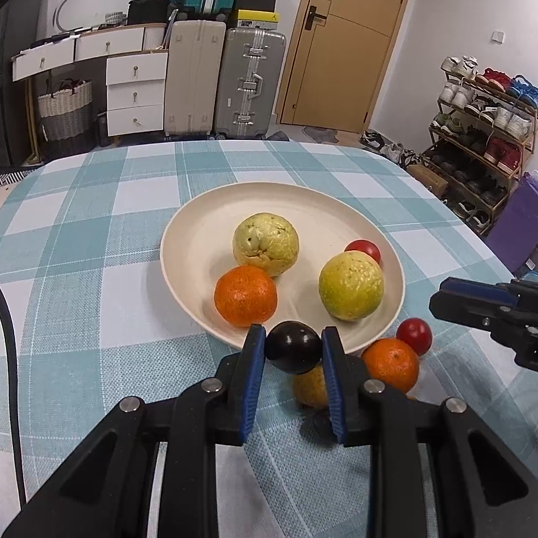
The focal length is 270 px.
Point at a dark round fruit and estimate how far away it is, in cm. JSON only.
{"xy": [293, 346], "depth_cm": 11.3}
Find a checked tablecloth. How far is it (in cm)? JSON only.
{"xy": [78, 260], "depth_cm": 18.7}
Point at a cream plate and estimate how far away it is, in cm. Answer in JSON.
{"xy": [194, 232], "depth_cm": 22.7}
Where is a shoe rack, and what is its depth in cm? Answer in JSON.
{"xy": [486, 131], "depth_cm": 121.8}
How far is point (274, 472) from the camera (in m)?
0.118
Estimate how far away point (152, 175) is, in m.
0.305
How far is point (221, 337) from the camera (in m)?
0.144
